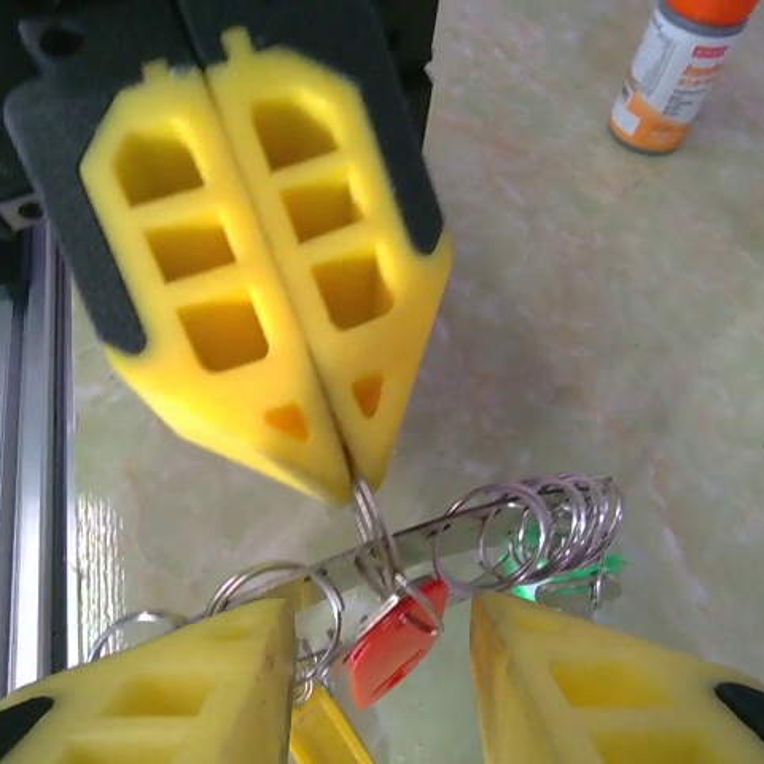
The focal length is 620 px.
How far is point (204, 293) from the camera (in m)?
0.083
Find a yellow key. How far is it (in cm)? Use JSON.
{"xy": [328, 736], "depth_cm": 23.0}
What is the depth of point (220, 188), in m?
0.083
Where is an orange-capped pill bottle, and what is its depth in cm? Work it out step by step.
Pixel: (678, 72)
Endpoints: (641, 44), (712, 83)
Size in the image = sqrt((712 - 641)**2 + (83 - 44)**2) = 81 px
Real size ~ 5.0 cm
Distance = focal length * real size / size in the image = 620 * 5.0 / 81 = 38.3 cm
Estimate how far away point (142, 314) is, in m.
0.082
